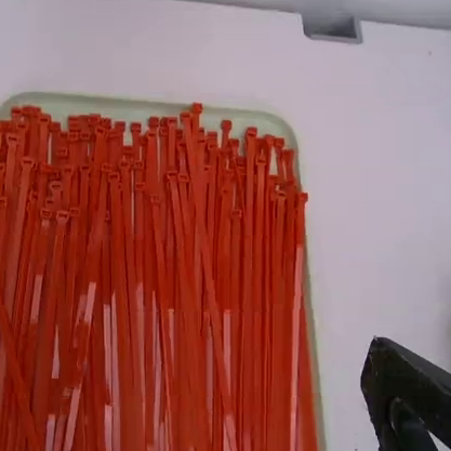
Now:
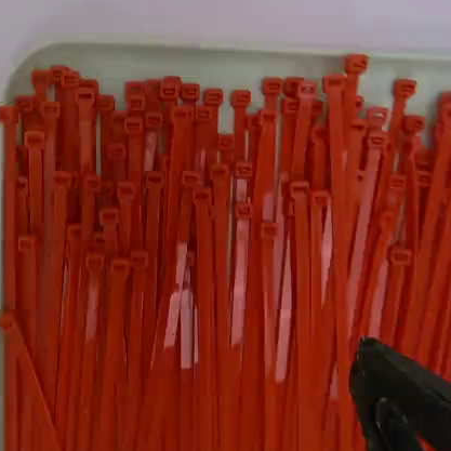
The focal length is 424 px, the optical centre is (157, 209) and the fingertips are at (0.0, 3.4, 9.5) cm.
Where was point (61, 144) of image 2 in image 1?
[27, 147]
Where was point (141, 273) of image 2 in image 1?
[76, 220]
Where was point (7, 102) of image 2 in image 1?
out of view
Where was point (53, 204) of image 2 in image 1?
[21, 178]
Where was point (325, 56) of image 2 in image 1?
[181, 105]
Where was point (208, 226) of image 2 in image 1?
[118, 195]
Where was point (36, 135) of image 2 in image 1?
[13, 136]
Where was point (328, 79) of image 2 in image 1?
[182, 114]
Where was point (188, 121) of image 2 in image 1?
[105, 136]
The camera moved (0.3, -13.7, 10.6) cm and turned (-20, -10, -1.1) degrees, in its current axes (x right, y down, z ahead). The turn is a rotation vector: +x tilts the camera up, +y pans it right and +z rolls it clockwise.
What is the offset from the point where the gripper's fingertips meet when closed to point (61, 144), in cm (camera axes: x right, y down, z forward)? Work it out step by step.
In image 1: (27, 147)
Lens distortion: small
With the camera's turn undone = (27, 147) rotated by (20, 10, 1.1) degrees = (97, -16)
Disparity in y = -16 − 144 = -160 px
Pixels from centre = -16 − 209 = -225 px
Depth = (focal length × move down − pixels from centre × move ahead) / disparity = (424 × (-13.7) − (-225) × 10.6) / (-160) = (-5808.8 − (-2385)) / (-160) = -3423.8 / (-160) = 21.4 cm
Right of the camera = (x − centre x) × depth / focal length = (61 − 157) × 21.4 / 424 = -4.8 cm
Down from the camera = (y − centre y) × depth / focal length = (144 − 209) × 21.4 / 424 = -3.3 cm
From the fingertips = (right, down, depth) − fingertips = (-4.8, -3.3, 21.4) − (0.0, 3.4, 9.5) = (-4.8, -6.7, 11.9) cm
Would the fingertips close on that exact spot? no
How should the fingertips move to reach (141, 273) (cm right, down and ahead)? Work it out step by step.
In image 1: (76, 220)
Lens distortion: small
With the camera's turn undone = (76, 220) rotated by (20, 10, 1.1) degrees = (151, 67)
Disparity in y = 67 − 273 = -206 px
Pixels from centre = 67 − 209 = -142 px
Depth = (focal length × move down − pixels from centre × move ahead) / disparity = (424 × (-13.7) − (-142) × 10.6) / (-206) = (-5808.8 − (-1505.2)) / (-206) = -4303.6 / (-206) = 20.9 cm
Right of the camera = (x − centre x) × depth / focal length = (141 − 157) × 20.9 / 424 = -0.8 cm
Down from the camera = (y − centre y) × depth / focal length = (273 − 209) × 20.9 / 424 = 3.2 cm
From the fingertips = (right, down, depth) − fingertips = (-0.8, 3.2, 20.9) − (0.0, 3.4, 9.5) = (-0.8, -0.2, 11.4) cm
Would the fingertips close on that exact spot? no
